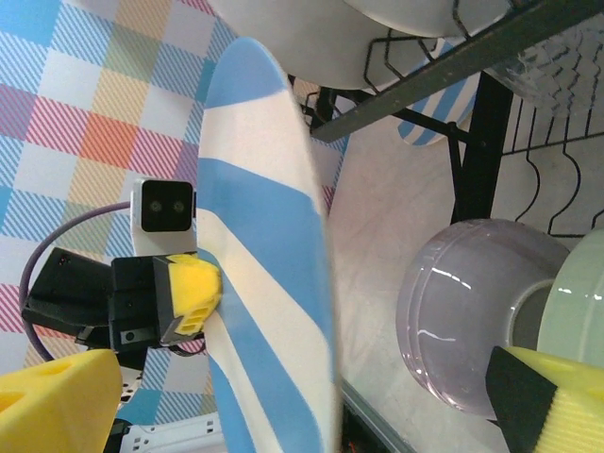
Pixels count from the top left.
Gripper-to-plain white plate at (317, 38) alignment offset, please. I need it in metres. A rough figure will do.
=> It needs 0.01 m right and 0.08 m up.
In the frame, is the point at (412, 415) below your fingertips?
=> Yes.
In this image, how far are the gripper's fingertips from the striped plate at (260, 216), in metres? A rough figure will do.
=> Roughly 0.06 m.
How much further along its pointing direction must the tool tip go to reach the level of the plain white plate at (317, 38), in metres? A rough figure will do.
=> I'd say 0.17 m.
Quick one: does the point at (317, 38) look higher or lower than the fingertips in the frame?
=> In the frame, the point at (317, 38) appears higher than the fingertips.
